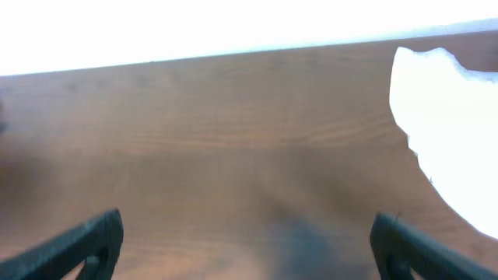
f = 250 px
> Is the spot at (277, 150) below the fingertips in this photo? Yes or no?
No.
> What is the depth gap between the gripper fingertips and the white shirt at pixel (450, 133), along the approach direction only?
Approximately 0.262 metres.
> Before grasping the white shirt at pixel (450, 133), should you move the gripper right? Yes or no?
Yes.
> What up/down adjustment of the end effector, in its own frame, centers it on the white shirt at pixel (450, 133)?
0.071 metres down.
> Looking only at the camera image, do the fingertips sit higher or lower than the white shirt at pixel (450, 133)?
Lower.
